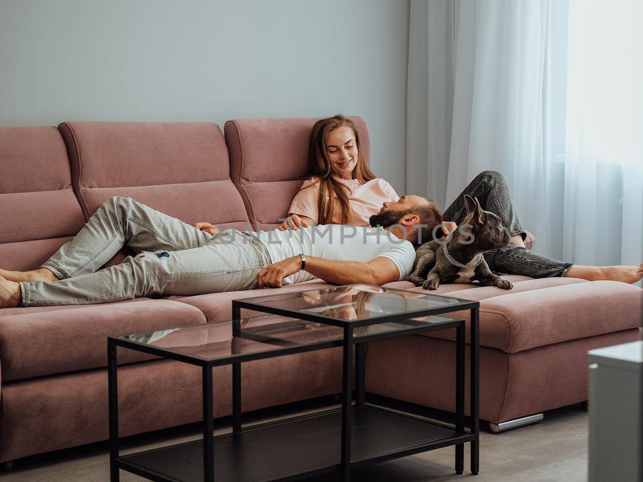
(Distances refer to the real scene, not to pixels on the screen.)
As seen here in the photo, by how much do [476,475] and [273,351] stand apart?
81 cm

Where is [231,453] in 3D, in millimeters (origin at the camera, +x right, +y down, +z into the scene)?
(-249, 587, 2414)

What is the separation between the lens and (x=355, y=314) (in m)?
2.40

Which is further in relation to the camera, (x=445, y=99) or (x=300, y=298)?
(x=445, y=99)

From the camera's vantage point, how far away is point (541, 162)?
4.50 m

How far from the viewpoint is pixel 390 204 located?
380 cm

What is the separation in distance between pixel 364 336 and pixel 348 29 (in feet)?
9.20

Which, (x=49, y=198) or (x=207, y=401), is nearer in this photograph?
(x=207, y=401)

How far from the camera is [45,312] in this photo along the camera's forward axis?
2.74 metres

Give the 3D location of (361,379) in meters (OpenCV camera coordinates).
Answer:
(0.14, 0.48, 2.98)

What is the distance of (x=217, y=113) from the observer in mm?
4278

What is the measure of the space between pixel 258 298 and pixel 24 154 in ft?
3.81

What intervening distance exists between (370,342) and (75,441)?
3.80 ft

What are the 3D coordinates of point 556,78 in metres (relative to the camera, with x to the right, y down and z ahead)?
(1.21, -0.84, 4.43)

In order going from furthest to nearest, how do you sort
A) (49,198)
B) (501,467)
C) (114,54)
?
(114,54) > (49,198) > (501,467)

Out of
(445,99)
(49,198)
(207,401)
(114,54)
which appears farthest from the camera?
(445,99)

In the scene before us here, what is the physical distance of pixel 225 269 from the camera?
3.30 m

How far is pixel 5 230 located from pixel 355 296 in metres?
1.36

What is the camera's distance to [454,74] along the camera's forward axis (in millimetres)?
4921

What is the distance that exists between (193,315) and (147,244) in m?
0.57

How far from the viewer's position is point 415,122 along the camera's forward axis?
5.07 metres

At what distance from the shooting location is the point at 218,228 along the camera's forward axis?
12.0ft
